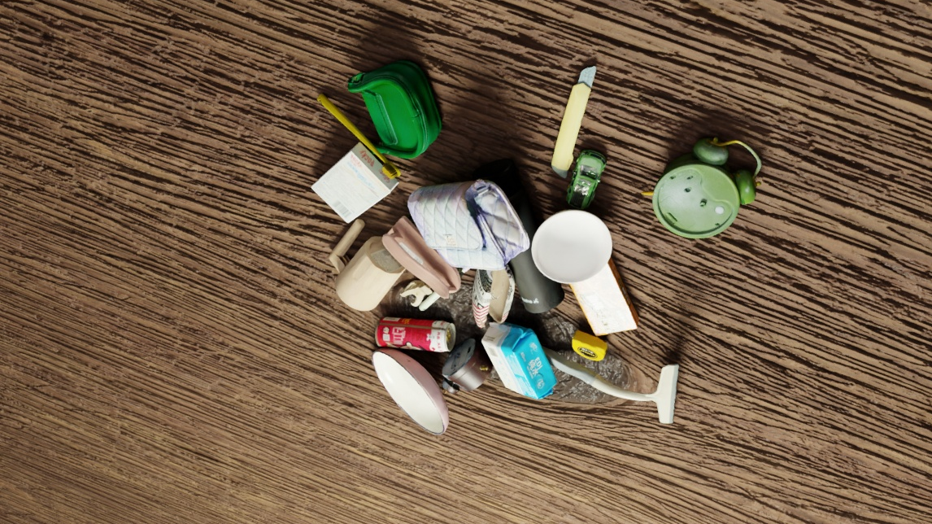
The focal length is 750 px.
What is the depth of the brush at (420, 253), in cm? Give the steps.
Opposite edges: (392, 227), (453, 293)
Real size parallel to the image plane ~ 14.5 cm
Apparent size = sqrt((453 - 392)**2 + (293 - 227)**2) = 90 px
Depth = focal length * real size / apparent size = 750 * 14.5 / 90 = 120.8 cm
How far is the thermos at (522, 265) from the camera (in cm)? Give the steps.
Opposite edges: (492, 161), (548, 311)
Real size parallel to the image plane ~ 24.7 cm
Apparent size = sqrt((548 - 492)**2 + (311 - 161)**2) = 160 px
Depth = focal length * real size / apparent size = 750 * 24.7 / 160 = 115.8 cm
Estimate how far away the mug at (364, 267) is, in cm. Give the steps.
Opposite edges: (382, 238), (335, 292)
Real size parallel to the image plane ~ 11.8 cm
Apparent size = sqrt((382 - 335)**2 + (292 - 238)**2) = 72 px
Depth = focal length * real size / apparent size = 750 * 11.8 / 72 = 122.9 cm
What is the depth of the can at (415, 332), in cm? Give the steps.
Opposite edges: (375, 332), (456, 338)
Real size parallel to the image plane ~ 14.2 cm
Apparent size = sqrt((456 - 375)**2 + (338 - 332)**2) = 81 px
Depth = focal length * real size / apparent size = 750 * 14.2 / 81 = 131.5 cm
